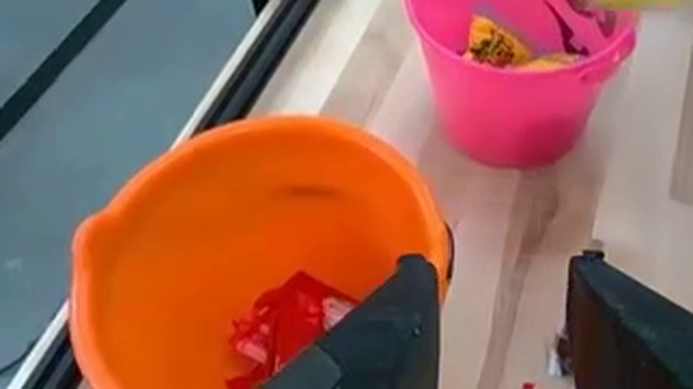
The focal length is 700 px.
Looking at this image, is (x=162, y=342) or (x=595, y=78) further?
(x=595, y=78)

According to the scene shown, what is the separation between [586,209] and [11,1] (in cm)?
201.7

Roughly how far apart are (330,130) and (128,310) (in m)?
0.129

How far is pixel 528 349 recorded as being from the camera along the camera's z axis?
41.3 cm

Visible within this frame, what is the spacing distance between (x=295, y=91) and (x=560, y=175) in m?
0.216

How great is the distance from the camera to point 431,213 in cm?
31.9

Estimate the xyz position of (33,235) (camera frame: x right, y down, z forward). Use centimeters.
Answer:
(-65.8, 8.5, 158.8)

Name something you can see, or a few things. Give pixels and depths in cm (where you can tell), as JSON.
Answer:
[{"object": "orange bucket", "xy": [293, 334]}, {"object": "pink bucket", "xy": [498, 44], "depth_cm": 48.0}]

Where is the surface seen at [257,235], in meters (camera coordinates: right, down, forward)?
(-0.049, 0.023, 0.410)

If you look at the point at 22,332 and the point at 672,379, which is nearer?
the point at 672,379

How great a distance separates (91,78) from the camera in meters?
1.838

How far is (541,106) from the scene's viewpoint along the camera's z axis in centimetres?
41.5

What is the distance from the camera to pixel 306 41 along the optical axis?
23.11 inches

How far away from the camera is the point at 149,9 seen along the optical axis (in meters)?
1.956

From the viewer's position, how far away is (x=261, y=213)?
0.403m

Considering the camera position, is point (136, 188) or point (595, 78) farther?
point (595, 78)

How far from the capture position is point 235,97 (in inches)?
21.40

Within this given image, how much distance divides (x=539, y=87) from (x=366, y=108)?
17.3 centimetres
